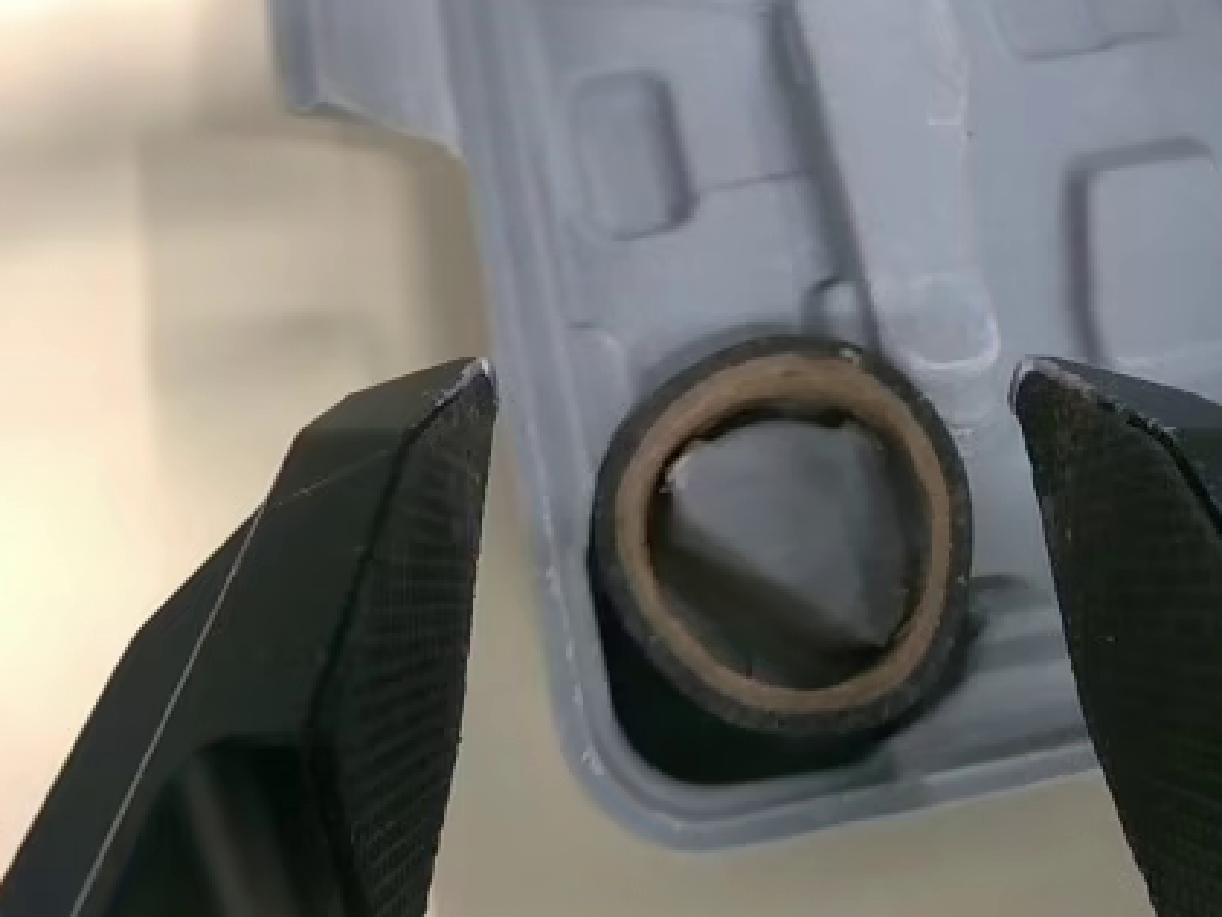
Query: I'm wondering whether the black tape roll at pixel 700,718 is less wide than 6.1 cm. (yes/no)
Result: yes
